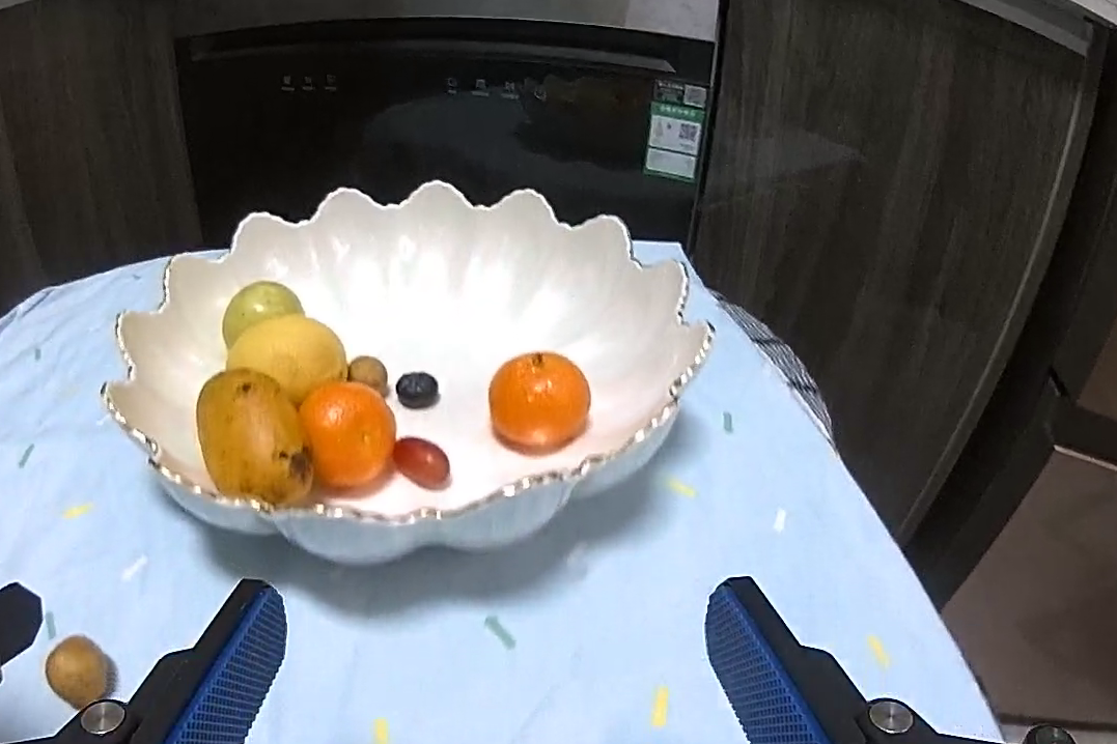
<question>The arm must reach the small brown round fruit seen at (79, 673), starting from the tangerine seen at (539, 392); which direction across the image is that, left or right?</question>
<answer>Left</answer>
<question>When pixel columns are numbered from the left, which object has the smaller column index, the tangerine seen at (539, 392) or the small brown round fruit seen at (79, 673)?</question>
<answer>The small brown round fruit</answer>
